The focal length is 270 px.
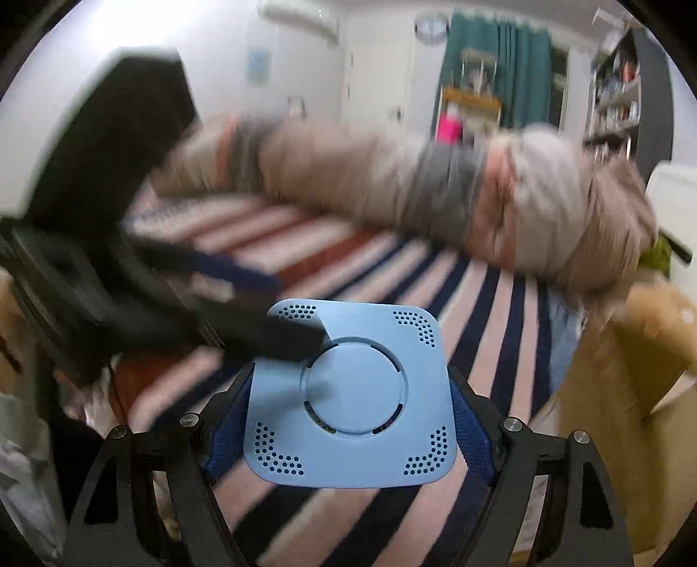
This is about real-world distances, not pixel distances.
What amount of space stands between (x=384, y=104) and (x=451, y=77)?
93.9cm

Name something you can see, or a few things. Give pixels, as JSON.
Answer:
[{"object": "cardboard box", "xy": [627, 375]}]

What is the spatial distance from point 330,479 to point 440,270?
491 mm

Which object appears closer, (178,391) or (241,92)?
(178,391)

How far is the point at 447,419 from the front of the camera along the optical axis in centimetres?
7.9

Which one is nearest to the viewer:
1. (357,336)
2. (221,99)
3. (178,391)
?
(357,336)

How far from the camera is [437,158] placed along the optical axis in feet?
1.69

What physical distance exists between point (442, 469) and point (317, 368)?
0.06 meters

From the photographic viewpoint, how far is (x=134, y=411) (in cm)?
19.8

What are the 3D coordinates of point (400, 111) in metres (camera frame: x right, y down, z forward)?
(0.612, -2.170, 2.547)

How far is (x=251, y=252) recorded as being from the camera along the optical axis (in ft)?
1.56

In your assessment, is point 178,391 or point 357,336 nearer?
point 357,336

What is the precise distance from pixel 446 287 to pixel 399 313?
15.33 inches

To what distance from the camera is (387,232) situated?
24.67 inches

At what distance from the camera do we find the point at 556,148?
36.4cm

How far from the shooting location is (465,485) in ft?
0.60

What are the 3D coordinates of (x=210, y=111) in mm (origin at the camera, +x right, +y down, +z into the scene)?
(-1188, -1598, 1668)

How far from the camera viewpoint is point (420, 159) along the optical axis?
0.52 m
